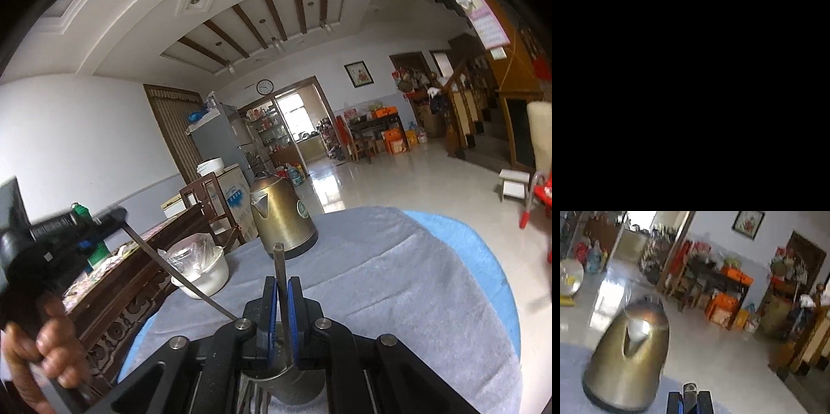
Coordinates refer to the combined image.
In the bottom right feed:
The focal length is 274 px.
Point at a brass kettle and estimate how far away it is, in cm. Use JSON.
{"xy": [630, 362], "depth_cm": 47.9}
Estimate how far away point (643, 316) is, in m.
0.487
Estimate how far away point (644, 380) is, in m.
0.502
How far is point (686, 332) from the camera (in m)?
3.183
